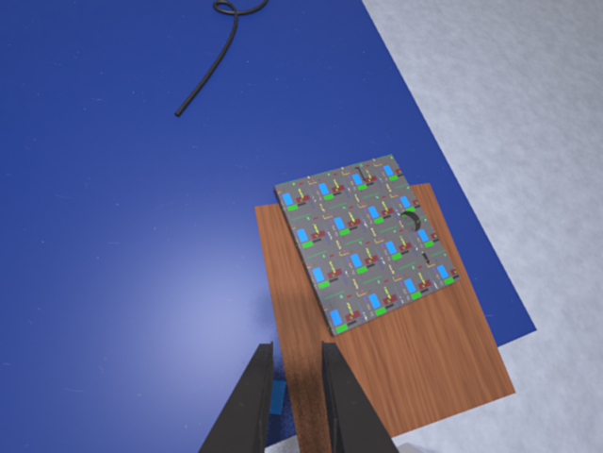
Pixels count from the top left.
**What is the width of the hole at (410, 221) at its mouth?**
Approx. 31 mm

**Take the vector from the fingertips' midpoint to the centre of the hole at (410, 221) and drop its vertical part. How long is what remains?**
Approx. 242 mm

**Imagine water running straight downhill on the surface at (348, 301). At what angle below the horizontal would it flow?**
Approx. 0 degrees

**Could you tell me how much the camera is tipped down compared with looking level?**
Approx. 67 degrees

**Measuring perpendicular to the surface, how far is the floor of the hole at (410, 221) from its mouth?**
Approx. 14 mm

